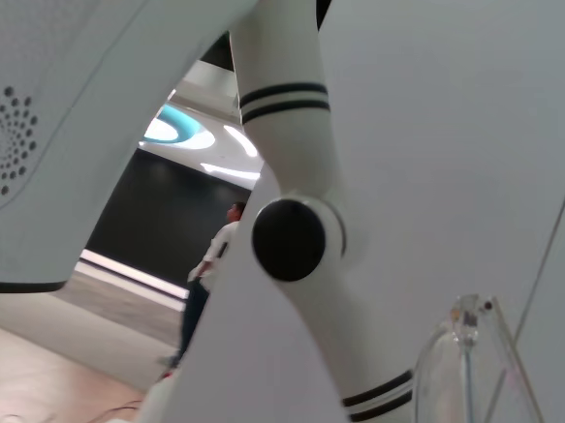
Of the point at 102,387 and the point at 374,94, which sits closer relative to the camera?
the point at 374,94

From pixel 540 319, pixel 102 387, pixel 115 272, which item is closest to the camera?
pixel 540 319

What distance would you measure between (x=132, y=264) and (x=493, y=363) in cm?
463.4

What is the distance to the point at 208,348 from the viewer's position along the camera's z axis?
79.3 cm

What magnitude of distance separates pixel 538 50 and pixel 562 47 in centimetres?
3.1

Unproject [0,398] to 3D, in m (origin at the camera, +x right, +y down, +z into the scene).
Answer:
(-1.190, 0.791, 2.519)

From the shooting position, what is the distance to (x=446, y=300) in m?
0.74

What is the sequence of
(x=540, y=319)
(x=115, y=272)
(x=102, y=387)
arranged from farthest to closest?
(x=115, y=272)
(x=102, y=387)
(x=540, y=319)

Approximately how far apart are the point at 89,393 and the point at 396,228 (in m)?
2.58

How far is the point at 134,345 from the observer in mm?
3857

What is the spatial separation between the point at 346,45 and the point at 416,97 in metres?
0.13

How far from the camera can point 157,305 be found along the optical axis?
4910mm

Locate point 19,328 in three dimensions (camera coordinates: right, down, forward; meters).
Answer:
(-1.463, 0.655, 3.330)

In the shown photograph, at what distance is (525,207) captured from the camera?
748mm

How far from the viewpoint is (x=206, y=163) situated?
492.9 cm

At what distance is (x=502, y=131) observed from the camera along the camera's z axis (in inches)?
30.50

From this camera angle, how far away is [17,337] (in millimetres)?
3257

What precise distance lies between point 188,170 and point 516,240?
455.0 centimetres

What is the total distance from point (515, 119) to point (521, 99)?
3.0cm

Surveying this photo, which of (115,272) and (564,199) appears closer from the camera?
(564,199)

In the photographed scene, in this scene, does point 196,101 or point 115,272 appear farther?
point 115,272

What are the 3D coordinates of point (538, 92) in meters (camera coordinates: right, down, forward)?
(0.339, -0.158, 0.778)

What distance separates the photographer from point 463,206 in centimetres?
76.3
